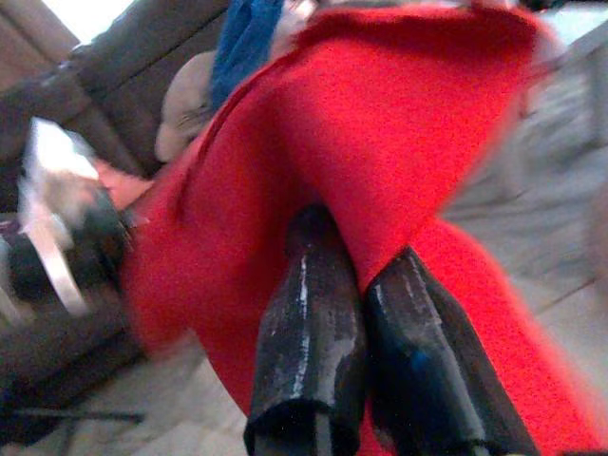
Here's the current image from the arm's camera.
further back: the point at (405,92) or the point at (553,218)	the point at (553,218)
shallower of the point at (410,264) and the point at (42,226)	the point at (410,264)
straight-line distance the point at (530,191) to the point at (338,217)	1.064 meters
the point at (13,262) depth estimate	0.239 meters
